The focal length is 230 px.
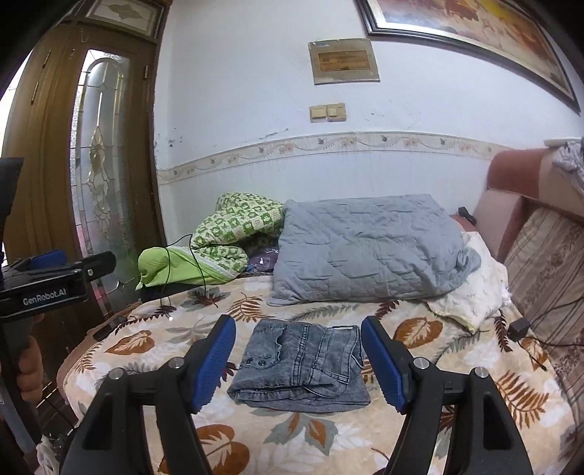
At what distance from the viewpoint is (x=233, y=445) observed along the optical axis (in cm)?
24.2

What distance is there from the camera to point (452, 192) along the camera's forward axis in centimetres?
85.1

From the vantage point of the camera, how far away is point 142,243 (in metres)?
1.067

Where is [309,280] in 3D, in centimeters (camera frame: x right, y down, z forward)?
(3.8, 6.5, 64.3)

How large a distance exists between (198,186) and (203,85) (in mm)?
638

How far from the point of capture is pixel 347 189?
3.222 ft

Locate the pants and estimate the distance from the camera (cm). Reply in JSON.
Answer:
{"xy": [303, 365], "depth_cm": 34.0}

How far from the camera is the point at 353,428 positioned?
10.31 inches

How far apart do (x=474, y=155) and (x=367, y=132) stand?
0.571 m

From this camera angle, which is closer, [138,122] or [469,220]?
[469,220]

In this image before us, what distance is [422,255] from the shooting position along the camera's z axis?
555mm

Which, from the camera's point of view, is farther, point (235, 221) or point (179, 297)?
point (235, 221)

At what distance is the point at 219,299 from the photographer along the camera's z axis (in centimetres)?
71.5

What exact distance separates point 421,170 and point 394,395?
1.068m

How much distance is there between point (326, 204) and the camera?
0.773 m

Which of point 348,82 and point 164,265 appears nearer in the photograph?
point 164,265

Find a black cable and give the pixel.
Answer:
(193, 251)

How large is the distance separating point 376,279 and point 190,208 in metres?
1.120

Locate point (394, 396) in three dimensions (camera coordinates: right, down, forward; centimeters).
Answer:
(3.5, 4.9, 6.3)
